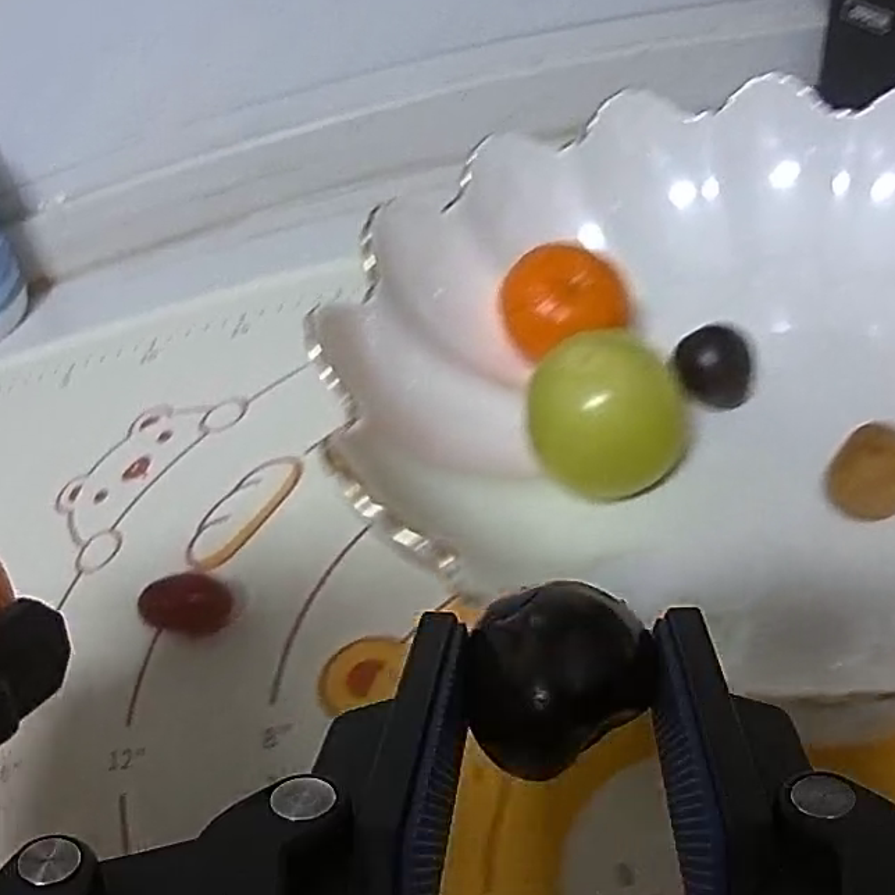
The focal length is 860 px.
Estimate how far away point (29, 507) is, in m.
0.310
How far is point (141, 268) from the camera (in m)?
0.457
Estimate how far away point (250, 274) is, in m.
0.428
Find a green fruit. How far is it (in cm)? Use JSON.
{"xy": [605, 414], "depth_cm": 23.9}
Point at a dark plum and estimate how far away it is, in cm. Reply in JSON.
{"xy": [556, 678], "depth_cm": 11.0}
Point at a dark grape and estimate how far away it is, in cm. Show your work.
Location: (713, 366)
Endpoints: (695, 329), (738, 406)
Size in the image = sqrt((738 - 695)^2 + (406 - 329)^2) = 88 px
True size ≈ 2.9 cm
Distance from the camera = focal length * true size / size in the image = 860 * 2.9 / 88 = 28.3 cm
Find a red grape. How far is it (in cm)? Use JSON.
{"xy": [185, 605], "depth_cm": 24.4}
